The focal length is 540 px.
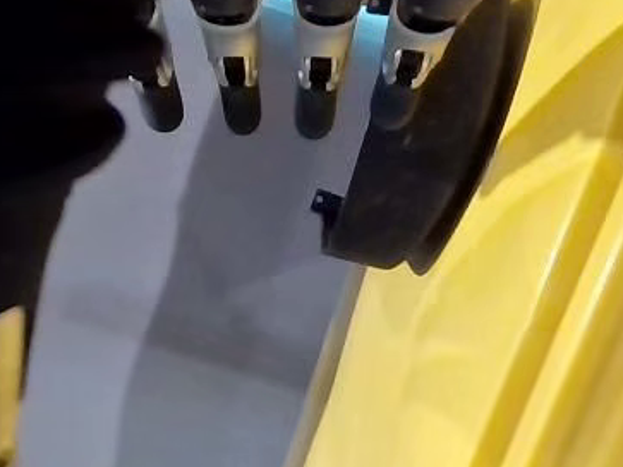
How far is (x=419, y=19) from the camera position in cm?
14.0

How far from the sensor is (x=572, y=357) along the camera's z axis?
0.517 feet

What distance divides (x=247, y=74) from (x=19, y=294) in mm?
131

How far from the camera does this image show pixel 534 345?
0.556 feet

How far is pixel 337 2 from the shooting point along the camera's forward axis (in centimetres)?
13.0

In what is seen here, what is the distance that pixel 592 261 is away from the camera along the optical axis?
16.1cm

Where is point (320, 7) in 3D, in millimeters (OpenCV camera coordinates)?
(2, -56, 135)

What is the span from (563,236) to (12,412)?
0.150 m

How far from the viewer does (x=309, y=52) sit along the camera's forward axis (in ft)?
0.585

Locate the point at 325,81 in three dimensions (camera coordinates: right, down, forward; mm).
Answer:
(5, -58, 207)

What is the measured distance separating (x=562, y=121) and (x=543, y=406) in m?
0.099

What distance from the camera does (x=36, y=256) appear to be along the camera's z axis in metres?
0.075

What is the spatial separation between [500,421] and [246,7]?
14.5 centimetres

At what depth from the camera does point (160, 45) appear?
0.236ft

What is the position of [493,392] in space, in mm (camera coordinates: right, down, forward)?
(55, 48, 174)

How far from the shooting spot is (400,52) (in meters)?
0.161
